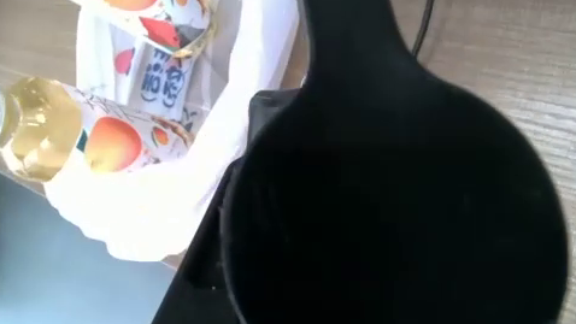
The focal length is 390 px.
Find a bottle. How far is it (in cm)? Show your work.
Position in the image: (43, 121)
Edge pixels: (41, 181), (74, 88)
Size in the image = sqrt((74 - 41)^2 + (181 - 88)^2) = 99 px
True size: about 6.7 cm
Depth = focal length * true size / size in the image = 390 * 6.7 / 99 = 26.4 cm
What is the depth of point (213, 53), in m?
0.370
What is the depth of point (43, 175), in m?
0.258
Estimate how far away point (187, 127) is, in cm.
37.6
